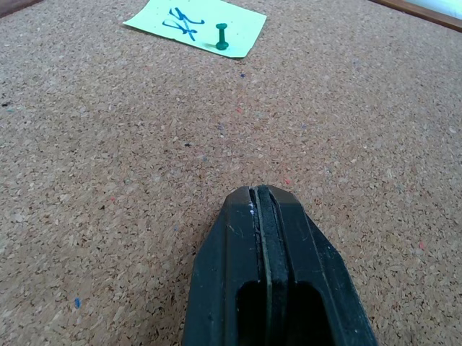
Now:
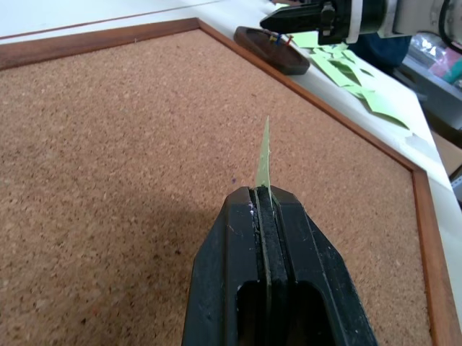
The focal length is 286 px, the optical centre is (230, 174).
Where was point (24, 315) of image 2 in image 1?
[52, 204]
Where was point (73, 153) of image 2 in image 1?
[76, 76]
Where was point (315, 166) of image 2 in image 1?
[338, 49]
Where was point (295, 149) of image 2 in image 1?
[313, 36]
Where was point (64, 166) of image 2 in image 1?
[69, 88]
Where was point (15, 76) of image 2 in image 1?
[12, 21]
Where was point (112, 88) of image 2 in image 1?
[105, 14]
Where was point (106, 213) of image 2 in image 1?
[113, 121]
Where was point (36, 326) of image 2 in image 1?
[63, 212]
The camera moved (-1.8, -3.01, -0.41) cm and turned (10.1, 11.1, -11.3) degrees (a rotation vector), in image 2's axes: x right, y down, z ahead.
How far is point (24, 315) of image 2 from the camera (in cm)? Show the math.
Match in image 1: (52, 204)
Lens distortion: small
Without the rotation = (52, 204) rotated by (-10.1, -11.1, 11.3) degrees = (-51, 216)
Shift in y = 216 - 315 = -99 px
Pixels from centre = 216 - 174 = 42 px
Depth = (focal length × move down - pixels from centre × move ahead) / shift = (286 × (-3.01) - 42 × (-0.41)) / (-99) = (-860.86 - (-17.22)) / (-99) = -843.64 / (-99) = 8.5 cm
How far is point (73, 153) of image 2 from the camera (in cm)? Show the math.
Match in image 1: (76, 76)
Lens distortion: small
Without the rotation = (76, 76) rotated by (-10.1, -11.1, 11.3) degrees = (27, 86)
Shift in y = 86 - 153 = -67 px
Pixels from centre = 86 - 174 = -88 px
Depth = (focal length × move down - pixels from centre × move ahead) / shift = (286 × (-3.01) - (-88) × (-0.41)) / (-67) = (-860.86 - 36.08) / (-67) = -896.94 / (-67) = 13.4 cm
